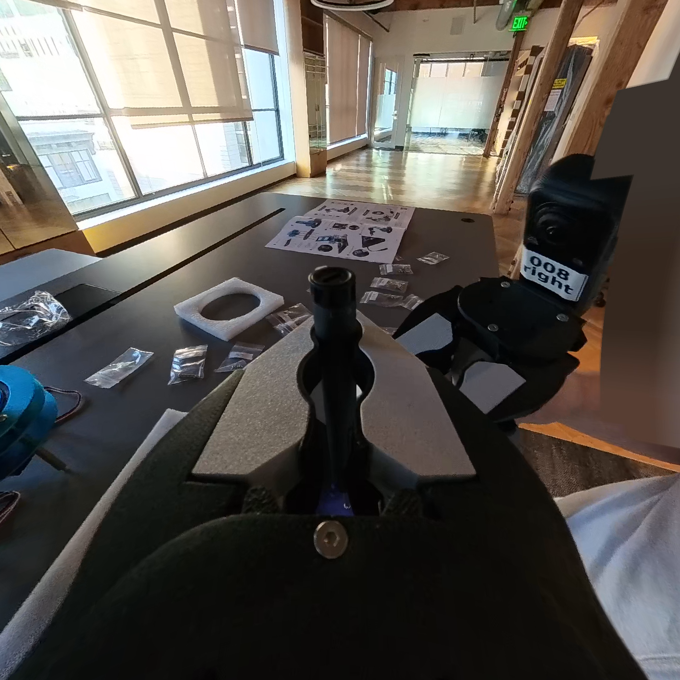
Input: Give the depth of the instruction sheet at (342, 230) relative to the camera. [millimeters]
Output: 684 mm
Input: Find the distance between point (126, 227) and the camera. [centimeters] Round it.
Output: 317 cm
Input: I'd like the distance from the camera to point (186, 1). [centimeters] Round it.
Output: 349 cm
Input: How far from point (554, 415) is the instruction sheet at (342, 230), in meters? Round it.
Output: 0.58 m
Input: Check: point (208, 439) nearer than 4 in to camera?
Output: yep
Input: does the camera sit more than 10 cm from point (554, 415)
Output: yep
